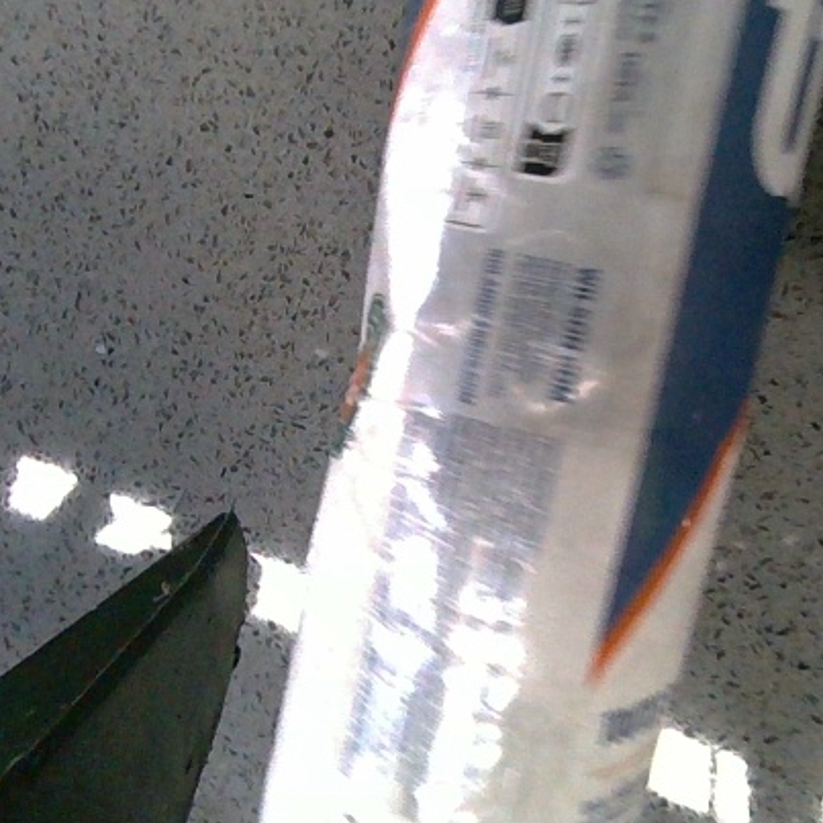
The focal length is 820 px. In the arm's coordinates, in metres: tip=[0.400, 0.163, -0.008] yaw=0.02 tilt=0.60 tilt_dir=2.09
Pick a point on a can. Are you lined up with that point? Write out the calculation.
Can: at (564, 331)
Where the gripper would land if it went straight down: (576, 534)
Offset right in the image ~ 0.000 m
Offset up in the image ~ 0.026 m
Image right, in the arm's axes = (cos(yaw), sin(yaw)) = (cos(0.02), sin(0.02)) = (1.000, 0.020)
Image up, in the arm's axes = (-sin(yaw), cos(yaw)) = (-0.020, 1.000)
Move = offset right * image right + offset up * image up = 0.000 * (1.000, 0.020) + 0.026 * (-0.020, 1.000) = (-0.001, 0.026) m
Goal = tip + move = (0.400, 0.163) + (-0.001, 0.026) = (0.399, 0.189) m
Length of the move = sqrt((-0.001)**2 + 0.026**2) = 0.026 m
Lined up (within 0.02 m)? 0.026 >= 0.02, so no
